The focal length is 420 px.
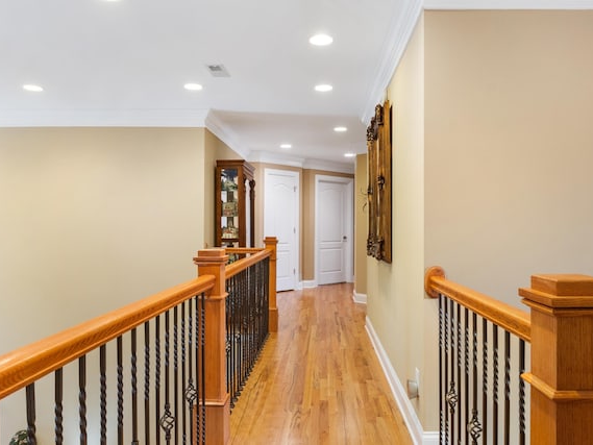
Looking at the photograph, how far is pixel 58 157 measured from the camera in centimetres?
461

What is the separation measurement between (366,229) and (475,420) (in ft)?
17.6

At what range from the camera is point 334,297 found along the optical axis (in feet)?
22.7

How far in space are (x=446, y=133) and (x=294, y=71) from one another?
1661mm

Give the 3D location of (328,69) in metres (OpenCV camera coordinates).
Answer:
(0.25, -1.19, 3.24)

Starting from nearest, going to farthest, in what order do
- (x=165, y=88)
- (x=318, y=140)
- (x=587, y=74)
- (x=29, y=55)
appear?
1. (x=587, y=74)
2. (x=29, y=55)
3. (x=165, y=88)
4. (x=318, y=140)

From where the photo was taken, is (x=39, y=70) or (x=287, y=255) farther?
(x=287, y=255)

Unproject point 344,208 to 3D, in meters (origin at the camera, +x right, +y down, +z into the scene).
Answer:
(1.00, -0.28, 8.64)

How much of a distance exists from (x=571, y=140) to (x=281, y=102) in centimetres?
274

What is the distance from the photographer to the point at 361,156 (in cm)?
668

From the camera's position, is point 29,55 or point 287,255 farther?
point 287,255

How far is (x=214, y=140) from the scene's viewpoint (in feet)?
16.3

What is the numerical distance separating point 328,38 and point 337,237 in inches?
237

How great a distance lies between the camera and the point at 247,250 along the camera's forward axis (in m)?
4.64

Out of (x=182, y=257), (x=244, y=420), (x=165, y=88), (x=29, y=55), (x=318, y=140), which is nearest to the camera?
(x=244, y=420)

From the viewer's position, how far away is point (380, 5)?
89.4 inches

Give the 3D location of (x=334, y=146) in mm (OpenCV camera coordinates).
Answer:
(589, -1190, 6530)

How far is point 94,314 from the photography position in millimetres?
4587

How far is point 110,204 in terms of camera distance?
4.58m

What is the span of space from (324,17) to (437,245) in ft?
4.79

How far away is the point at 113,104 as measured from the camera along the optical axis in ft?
14.2

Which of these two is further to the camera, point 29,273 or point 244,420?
point 29,273

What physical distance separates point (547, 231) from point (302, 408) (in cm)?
178
